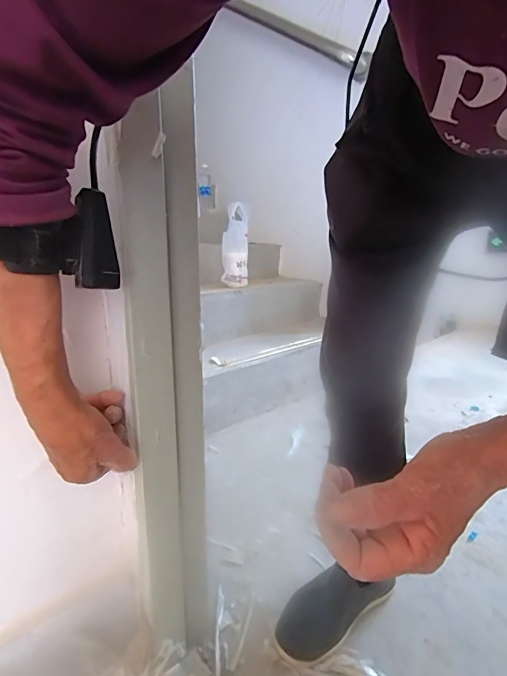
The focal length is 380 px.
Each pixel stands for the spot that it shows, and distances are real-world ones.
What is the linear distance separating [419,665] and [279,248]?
1691mm

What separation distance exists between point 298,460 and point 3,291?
2.762 ft

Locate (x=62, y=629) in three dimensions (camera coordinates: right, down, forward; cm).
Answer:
(-18.9, 28.8, 38.0)

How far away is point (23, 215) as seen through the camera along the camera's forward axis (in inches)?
8.43

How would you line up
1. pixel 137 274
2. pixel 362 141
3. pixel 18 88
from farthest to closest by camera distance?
pixel 362 141 > pixel 137 274 > pixel 18 88

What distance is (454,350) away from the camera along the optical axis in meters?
1.803

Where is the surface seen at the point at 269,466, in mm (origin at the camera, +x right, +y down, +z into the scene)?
(39, 309, 920)

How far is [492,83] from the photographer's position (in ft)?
0.660

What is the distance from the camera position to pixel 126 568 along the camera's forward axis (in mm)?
416

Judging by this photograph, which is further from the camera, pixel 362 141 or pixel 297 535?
pixel 297 535

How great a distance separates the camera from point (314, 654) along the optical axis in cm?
48.7

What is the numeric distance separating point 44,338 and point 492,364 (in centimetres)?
191.1

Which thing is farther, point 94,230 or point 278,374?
point 278,374

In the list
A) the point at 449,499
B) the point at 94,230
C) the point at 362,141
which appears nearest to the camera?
the point at 449,499

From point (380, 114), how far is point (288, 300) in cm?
129.6

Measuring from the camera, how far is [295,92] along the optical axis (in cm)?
170.7

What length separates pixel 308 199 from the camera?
1942 millimetres

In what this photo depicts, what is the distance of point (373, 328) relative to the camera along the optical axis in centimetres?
45.7

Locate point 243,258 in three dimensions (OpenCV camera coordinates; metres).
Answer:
(-0.039, -0.303, 1.465)

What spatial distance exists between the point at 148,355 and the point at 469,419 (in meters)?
1.128

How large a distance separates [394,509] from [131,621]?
363 mm

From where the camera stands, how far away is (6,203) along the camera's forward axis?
206 millimetres

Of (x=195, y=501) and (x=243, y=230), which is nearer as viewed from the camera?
(x=195, y=501)
